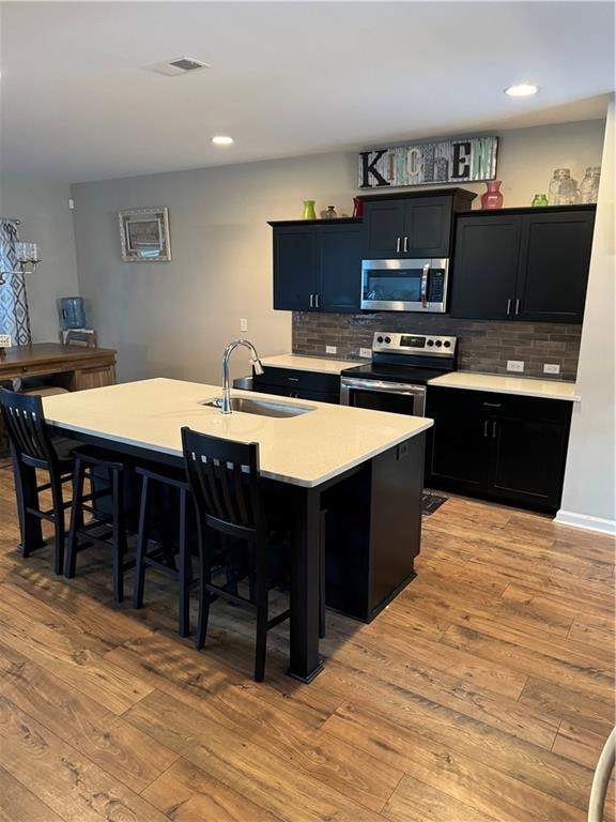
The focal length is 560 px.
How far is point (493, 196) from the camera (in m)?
3.977
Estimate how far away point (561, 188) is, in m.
3.697
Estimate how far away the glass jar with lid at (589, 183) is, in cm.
359.2
